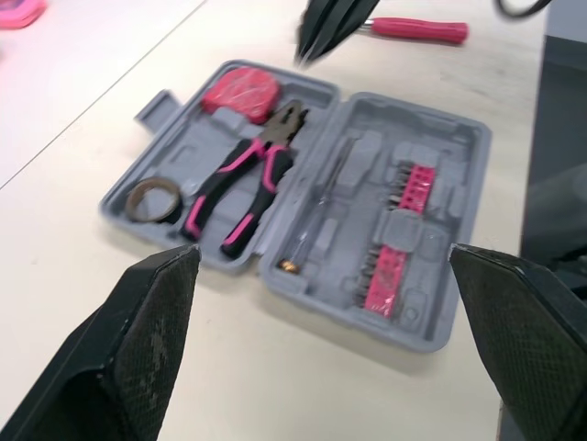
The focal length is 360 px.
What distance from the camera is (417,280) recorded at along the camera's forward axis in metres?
0.234

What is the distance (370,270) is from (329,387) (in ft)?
0.244

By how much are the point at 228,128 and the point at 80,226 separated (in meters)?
0.137

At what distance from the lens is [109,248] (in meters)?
0.255

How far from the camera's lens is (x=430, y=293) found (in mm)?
230

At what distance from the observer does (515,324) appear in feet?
0.236

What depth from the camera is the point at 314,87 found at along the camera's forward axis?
0.324 metres

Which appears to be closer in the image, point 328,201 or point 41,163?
point 328,201

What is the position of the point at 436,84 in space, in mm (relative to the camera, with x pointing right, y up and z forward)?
(139, 134, 352)

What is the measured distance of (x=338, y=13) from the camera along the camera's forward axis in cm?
18.6

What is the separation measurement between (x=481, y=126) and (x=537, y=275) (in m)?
0.254

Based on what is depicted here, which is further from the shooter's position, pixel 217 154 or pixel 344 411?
pixel 217 154

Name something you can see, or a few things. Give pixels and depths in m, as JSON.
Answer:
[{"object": "pink tape measure", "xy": [243, 93], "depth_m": 0.317}, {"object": "pliers", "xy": [241, 171], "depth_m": 0.279}, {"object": "screwdriver", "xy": [324, 199], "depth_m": 0.263}, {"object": "hammer", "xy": [418, 30], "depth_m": 0.386}, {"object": "tape roll", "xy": [151, 199], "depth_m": 0.267}]

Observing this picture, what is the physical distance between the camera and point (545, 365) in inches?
2.52

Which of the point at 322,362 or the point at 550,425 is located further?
the point at 322,362

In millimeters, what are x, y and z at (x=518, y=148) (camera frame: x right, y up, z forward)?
(191, 62, 305)

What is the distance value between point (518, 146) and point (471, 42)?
0.155 metres

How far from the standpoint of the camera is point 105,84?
362 mm
